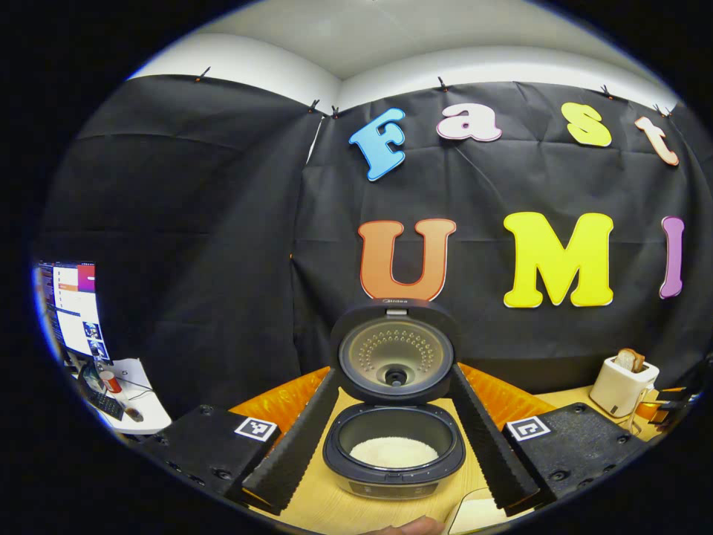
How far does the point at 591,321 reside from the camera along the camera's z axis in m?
0.362

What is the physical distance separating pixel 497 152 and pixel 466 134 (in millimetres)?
136

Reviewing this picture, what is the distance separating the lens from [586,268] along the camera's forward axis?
1.238ft

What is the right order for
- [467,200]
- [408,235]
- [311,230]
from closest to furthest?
1. [467,200]
2. [408,235]
3. [311,230]

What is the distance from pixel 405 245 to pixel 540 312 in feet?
1.451

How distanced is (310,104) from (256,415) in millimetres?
1300

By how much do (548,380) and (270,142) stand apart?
1.363 meters

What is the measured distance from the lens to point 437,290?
2.017 feet

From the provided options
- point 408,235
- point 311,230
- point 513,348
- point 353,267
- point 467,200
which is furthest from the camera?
point 311,230

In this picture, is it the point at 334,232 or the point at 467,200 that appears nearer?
the point at 467,200

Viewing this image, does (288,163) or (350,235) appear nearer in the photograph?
(350,235)

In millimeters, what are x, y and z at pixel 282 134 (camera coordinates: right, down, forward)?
(-348, -636, 824)

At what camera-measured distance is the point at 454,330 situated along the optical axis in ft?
0.954

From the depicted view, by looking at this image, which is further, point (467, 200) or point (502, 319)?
point (467, 200)

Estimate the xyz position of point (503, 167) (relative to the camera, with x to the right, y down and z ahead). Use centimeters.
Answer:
(40.3, -33.3, 52.1)

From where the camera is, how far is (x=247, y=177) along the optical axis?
75.6 centimetres

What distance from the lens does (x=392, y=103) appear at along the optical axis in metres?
0.748

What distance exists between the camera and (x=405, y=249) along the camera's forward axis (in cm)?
67.8

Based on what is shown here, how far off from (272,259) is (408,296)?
49.6cm

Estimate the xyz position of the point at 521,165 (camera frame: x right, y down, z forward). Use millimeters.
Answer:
(450, -340, 486)

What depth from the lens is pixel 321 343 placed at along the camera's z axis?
2.625 ft

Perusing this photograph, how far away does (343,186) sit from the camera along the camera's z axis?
827 mm

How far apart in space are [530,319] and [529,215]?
12.48 inches
